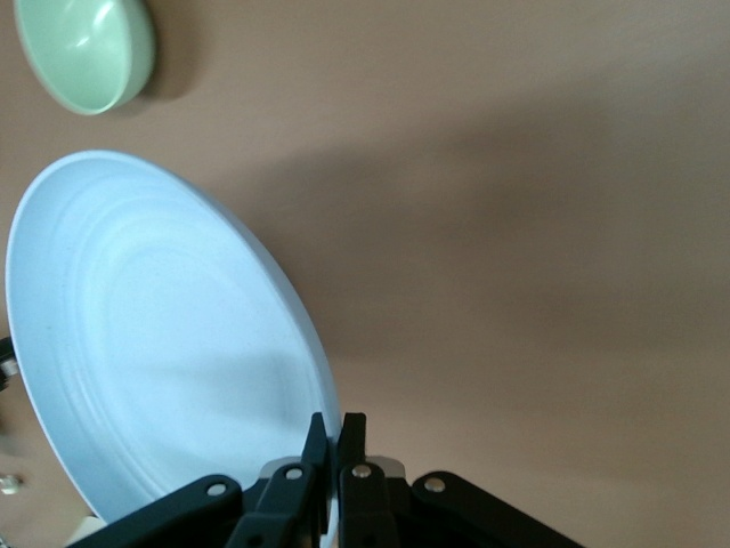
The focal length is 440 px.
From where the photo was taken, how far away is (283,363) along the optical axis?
0.187 metres

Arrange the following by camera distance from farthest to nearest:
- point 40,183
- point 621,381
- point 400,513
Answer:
point 621,381, point 40,183, point 400,513

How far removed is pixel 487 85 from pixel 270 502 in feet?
1.049

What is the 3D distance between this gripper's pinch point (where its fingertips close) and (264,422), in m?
0.054

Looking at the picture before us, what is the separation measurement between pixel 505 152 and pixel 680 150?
0.114 m

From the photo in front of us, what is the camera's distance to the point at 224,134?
43.6cm

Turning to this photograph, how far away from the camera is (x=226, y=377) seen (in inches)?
8.06

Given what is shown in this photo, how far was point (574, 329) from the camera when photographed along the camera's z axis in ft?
1.228

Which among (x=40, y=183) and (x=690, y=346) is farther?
(x=690, y=346)

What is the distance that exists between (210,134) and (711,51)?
1.340ft

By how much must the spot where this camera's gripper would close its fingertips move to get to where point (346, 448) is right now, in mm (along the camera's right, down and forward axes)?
(4, -8, -31)

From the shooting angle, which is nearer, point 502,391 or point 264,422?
point 264,422

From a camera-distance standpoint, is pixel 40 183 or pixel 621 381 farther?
pixel 621 381

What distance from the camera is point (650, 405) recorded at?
0.370 m

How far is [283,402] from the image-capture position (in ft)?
0.635

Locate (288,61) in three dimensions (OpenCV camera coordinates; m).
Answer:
(-0.070, -0.188, 0.384)

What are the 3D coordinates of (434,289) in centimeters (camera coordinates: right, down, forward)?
(6.1, 1.3, 40.9)

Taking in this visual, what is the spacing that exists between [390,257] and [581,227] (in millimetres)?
163

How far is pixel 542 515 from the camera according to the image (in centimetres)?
45.1

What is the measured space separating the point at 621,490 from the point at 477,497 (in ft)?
1.303

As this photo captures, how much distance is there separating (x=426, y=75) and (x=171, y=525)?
0.337m

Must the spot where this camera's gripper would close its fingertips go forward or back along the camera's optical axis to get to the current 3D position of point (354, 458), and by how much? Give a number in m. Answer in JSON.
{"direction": "back", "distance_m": 0.037}

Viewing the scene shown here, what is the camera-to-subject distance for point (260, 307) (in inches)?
7.20

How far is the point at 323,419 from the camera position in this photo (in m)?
0.153

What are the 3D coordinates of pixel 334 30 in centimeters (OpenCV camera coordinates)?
(-2.7, -20.0, 35.8)

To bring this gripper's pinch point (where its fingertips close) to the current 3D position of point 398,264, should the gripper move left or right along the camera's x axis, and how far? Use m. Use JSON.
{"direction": "right", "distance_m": 0.040}

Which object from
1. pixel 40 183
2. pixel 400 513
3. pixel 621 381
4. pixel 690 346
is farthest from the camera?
pixel 621 381
